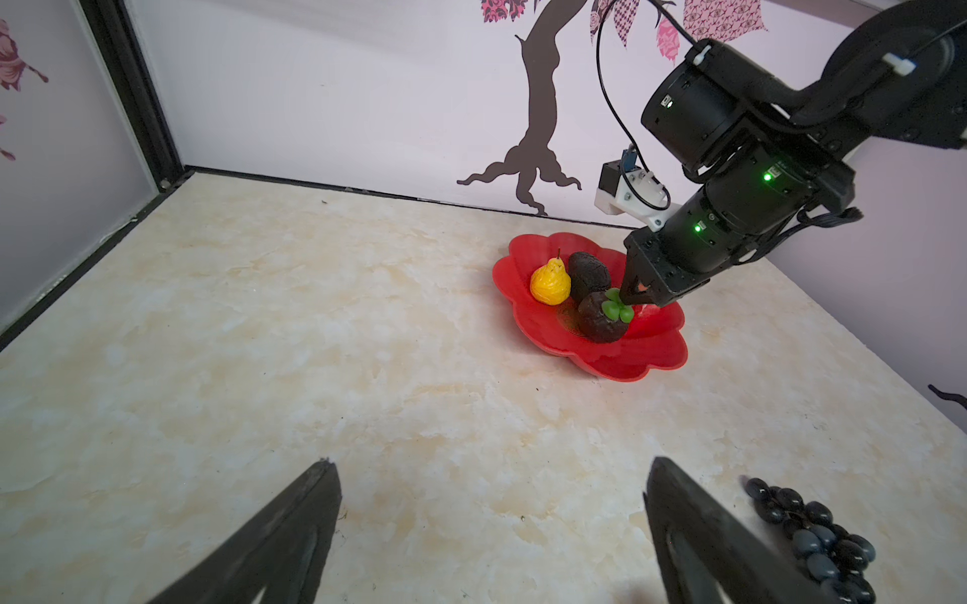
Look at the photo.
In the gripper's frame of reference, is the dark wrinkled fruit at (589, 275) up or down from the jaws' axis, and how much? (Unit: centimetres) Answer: Down: 10.2 centimetres
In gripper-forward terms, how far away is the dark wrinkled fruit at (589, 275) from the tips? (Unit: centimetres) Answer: 35.4 centimetres
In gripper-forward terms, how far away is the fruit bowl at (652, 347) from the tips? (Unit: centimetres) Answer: 28.2 centimetres
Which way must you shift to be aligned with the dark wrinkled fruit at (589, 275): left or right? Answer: Right
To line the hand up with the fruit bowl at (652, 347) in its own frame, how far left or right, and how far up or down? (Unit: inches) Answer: Right: 8.1 inches, down: 6.3 inches
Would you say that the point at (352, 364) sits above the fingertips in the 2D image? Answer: Yes
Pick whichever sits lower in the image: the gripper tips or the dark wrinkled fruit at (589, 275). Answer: The gripper tips
